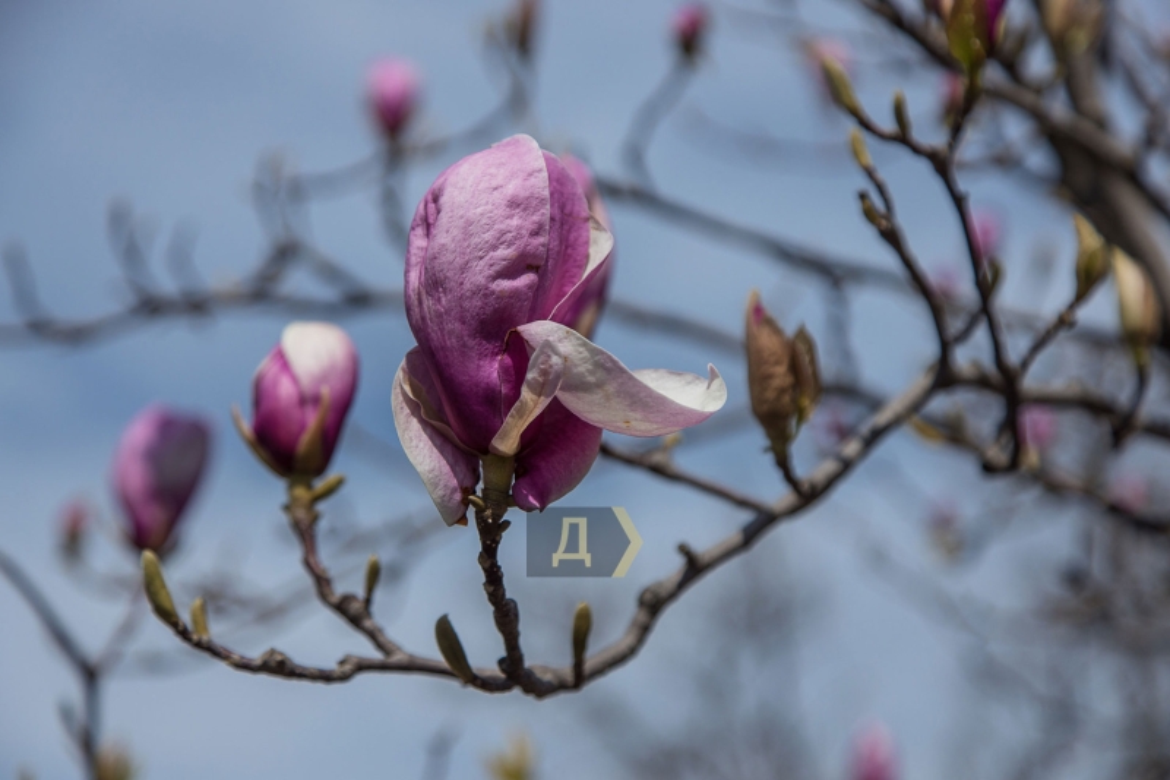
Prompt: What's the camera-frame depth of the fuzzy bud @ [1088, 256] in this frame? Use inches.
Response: 17.4 inches

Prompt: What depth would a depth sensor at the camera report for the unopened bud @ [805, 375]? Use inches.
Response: 15.9 inches

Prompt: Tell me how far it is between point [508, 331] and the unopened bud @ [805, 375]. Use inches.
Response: 5.0 inches

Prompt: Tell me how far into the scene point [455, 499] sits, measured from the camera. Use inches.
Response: 12.0 inches

